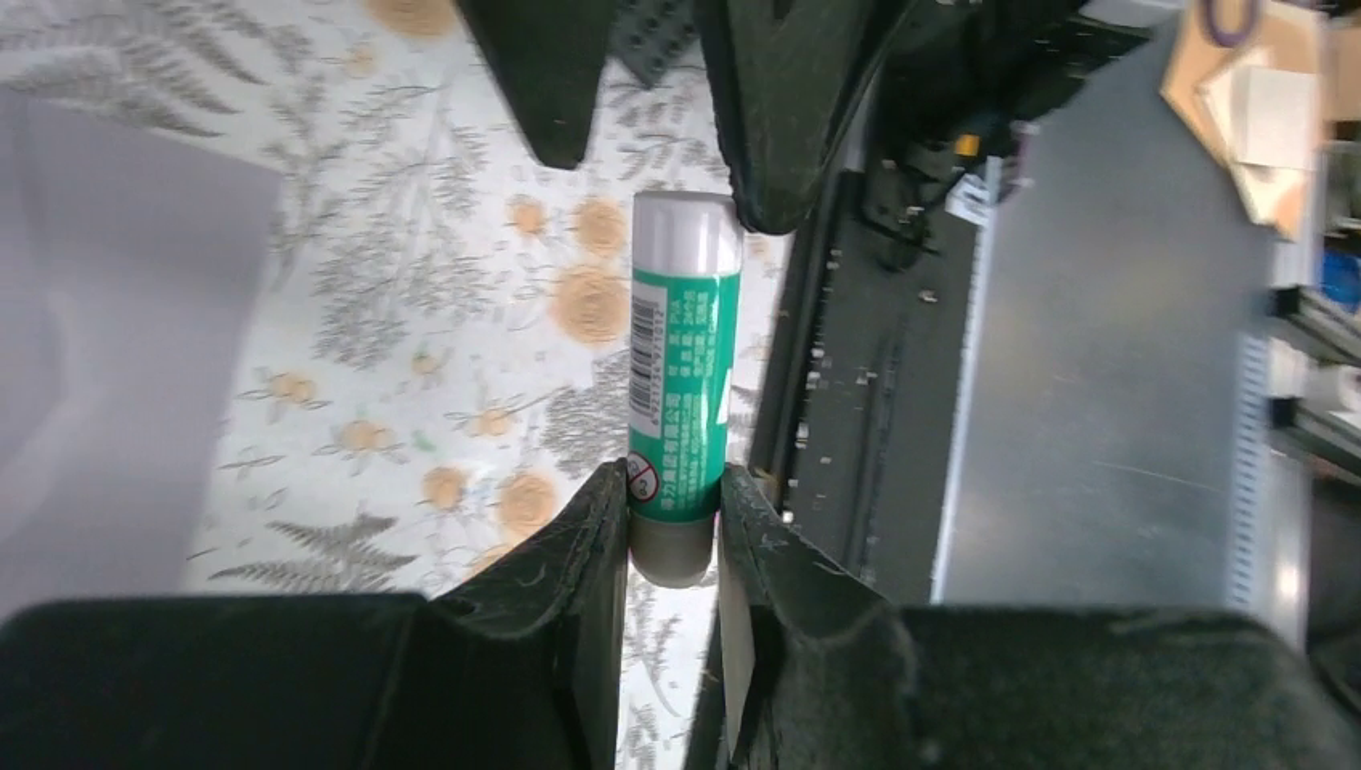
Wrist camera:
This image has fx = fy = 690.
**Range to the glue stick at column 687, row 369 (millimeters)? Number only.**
121

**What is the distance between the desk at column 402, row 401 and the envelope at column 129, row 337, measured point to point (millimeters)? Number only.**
105

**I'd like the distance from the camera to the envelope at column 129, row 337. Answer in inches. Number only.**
10.7

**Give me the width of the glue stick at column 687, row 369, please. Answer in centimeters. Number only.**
1.7

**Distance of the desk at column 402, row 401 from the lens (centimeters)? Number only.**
31.5

